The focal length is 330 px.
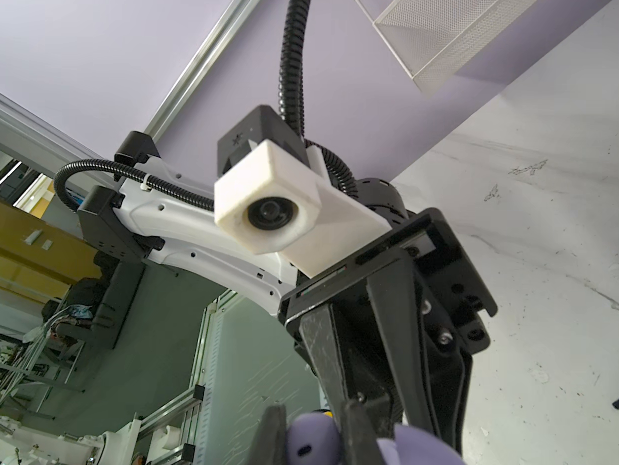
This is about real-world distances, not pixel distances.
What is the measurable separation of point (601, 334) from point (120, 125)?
2.507 feet

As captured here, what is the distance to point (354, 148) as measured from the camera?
26.59 inches

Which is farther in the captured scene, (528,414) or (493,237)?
(493,237)

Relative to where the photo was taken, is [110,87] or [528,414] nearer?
[528,414]

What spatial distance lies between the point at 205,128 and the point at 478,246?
0.51 m

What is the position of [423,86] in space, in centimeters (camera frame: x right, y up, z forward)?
(15.6, 18.8, 45.8)

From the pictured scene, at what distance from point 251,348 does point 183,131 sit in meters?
0.45

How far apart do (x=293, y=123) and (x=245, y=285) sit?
296 mm

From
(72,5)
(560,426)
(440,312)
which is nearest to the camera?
(440,312)

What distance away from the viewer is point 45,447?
2.631ft

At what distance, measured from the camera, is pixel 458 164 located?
0.57 meters

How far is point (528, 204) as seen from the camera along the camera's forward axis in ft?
1.45

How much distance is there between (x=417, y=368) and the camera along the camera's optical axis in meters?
0.12

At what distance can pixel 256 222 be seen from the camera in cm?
12.9

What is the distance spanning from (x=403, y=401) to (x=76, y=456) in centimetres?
104.8

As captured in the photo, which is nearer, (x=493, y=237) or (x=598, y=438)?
(x=598, y=438)

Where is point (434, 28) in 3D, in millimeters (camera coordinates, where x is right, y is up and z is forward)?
(195, 297, 519)

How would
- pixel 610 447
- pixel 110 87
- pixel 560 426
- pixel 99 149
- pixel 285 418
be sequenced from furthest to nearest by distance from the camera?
pixel 99 149 → pixel 110 87 → pixel 560 426 → pixel 610 447 → pixel 285 418

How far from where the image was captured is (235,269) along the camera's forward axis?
0.41 meters

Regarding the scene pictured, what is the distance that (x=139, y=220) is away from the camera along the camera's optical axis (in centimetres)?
32.7

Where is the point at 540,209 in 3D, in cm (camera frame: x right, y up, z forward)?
(29.7, 2.8, 42.9)

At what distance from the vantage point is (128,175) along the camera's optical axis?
0.33 m

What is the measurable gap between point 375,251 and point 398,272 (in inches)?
1.02
